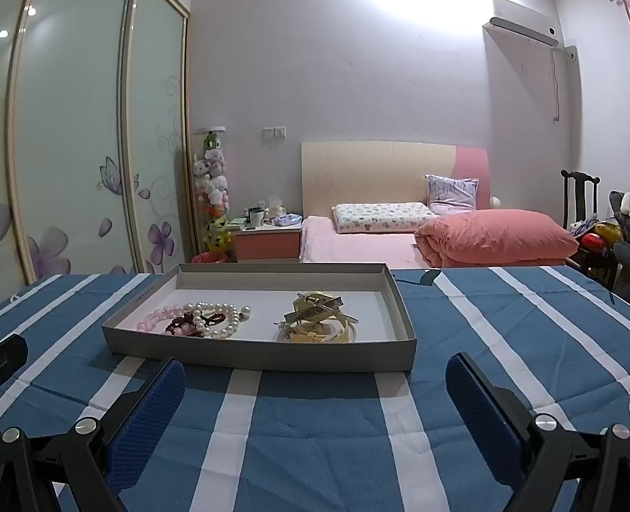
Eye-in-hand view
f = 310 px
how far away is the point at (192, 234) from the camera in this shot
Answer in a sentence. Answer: It's about 2.34 m away.
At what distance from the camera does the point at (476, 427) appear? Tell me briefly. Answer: Maybe 0.08 m.
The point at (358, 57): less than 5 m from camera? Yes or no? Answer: yes
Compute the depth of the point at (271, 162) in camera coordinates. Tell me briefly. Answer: Somewhere near 2.25 m.
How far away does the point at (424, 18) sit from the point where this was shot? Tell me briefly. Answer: Maybe 1.89 m.
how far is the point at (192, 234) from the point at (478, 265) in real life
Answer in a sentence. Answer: It's about 2.02 m.
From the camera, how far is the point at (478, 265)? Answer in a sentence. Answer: That's 1.14 m.
